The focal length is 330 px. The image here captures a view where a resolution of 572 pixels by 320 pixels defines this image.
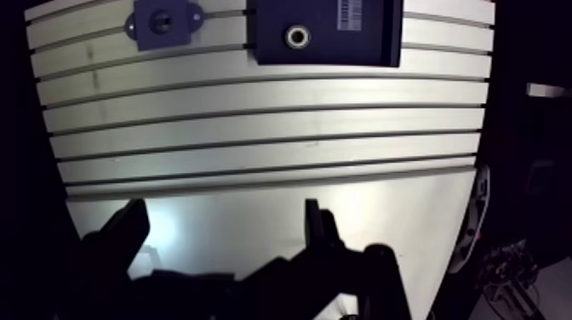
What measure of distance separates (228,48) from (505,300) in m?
2.45

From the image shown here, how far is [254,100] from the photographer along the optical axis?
1.581 ft

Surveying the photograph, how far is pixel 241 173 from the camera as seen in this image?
0.54m

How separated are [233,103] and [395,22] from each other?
26.9 centimetres

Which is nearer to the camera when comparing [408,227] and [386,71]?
[386,71]

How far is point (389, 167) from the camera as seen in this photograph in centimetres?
55.8

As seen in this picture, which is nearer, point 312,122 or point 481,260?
point 312,122

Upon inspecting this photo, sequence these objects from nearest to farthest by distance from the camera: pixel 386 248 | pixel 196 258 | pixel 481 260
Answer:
pixel 386 248 < pixel 196 258 < pixel 481 260

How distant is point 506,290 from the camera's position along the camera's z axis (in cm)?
185.7

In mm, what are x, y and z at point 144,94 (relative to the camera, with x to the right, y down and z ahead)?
(-211, -114, 458)

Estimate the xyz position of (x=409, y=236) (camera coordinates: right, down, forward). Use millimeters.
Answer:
(259, 137, 620)

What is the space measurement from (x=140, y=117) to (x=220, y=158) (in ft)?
0.48

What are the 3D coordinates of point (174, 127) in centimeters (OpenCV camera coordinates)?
(-16.7, -6.5, 48.7)

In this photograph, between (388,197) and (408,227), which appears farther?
(408,227)

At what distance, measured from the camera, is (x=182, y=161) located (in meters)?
0.51

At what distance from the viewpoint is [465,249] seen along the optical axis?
650 millimetres

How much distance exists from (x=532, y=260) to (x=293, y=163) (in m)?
2.46

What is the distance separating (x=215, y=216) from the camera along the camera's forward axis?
55.6 cm

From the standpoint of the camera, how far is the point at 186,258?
593mm

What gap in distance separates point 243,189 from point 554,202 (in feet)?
9.09

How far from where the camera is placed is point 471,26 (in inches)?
17.65

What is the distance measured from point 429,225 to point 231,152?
16.48 inches

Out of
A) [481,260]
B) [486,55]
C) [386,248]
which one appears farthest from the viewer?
[481,260]
